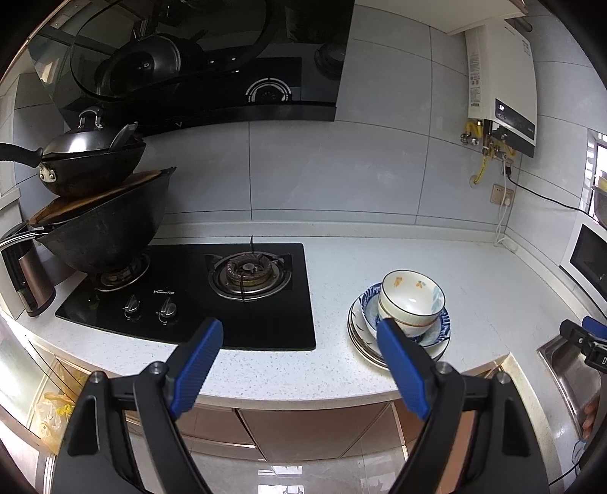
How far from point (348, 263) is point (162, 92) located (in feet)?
2.437

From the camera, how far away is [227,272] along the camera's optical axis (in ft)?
1.764

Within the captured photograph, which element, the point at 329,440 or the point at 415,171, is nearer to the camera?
the point at 329,440

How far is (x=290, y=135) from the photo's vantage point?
625mm

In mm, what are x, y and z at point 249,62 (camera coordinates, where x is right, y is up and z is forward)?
(-134, 503, 440)

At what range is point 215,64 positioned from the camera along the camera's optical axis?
0.428 metres

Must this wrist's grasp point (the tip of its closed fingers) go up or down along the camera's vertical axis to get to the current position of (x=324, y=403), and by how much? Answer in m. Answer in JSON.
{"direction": "down", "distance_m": 0.195}

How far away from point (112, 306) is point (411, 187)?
96.9 cm

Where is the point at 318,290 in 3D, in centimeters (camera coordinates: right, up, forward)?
(3.9, -8.0, 53.3)

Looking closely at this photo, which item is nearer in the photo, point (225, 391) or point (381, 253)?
point (225, 391)

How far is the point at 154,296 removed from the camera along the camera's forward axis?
0.473m

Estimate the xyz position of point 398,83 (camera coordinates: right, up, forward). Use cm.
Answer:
(30.7, 54.5, 53.7)

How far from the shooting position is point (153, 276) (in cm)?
53.9

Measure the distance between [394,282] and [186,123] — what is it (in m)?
0.662

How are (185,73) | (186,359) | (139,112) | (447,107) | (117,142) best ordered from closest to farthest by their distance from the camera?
(186,359), (117,142), (185,73), (139,112), (447,107)

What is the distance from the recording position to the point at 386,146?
649 mm

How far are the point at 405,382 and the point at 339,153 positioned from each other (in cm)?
69.1

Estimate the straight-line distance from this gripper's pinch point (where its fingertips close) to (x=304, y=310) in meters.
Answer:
0.344

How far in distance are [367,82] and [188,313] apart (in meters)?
0.790

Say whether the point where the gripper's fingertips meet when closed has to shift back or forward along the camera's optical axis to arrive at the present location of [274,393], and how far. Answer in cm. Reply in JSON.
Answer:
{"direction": "forward", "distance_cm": 17.7}

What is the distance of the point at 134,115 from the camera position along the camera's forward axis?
0.471m

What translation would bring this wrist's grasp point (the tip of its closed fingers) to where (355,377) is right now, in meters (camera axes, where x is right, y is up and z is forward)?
(0.089, -0.163, 0.203)

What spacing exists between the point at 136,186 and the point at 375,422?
74.8 cm

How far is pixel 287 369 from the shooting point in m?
0.349

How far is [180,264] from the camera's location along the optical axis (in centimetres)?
59.7

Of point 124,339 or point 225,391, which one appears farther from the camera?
point 124,339

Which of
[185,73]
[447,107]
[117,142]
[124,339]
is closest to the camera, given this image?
[117,142]
